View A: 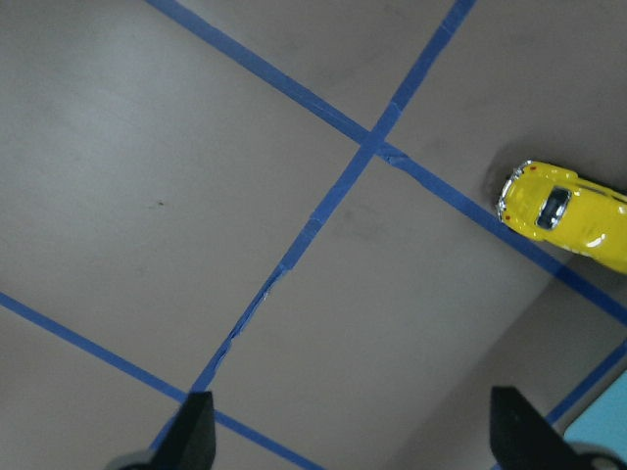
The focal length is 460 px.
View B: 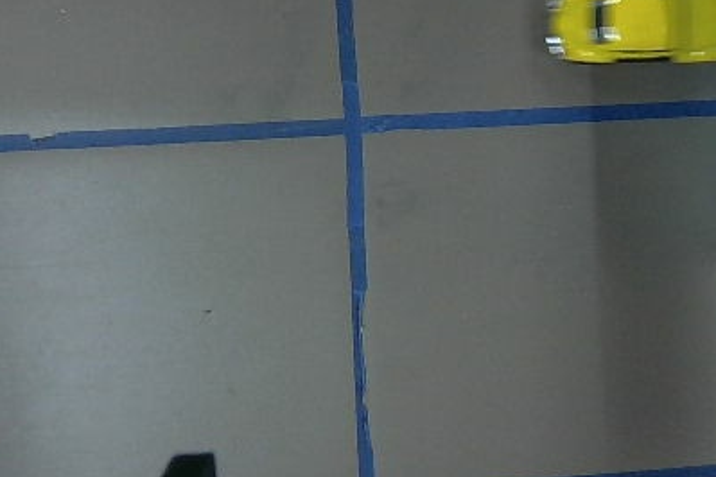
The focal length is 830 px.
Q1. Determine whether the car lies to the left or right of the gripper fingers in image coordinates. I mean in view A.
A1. right

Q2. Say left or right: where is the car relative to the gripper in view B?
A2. right

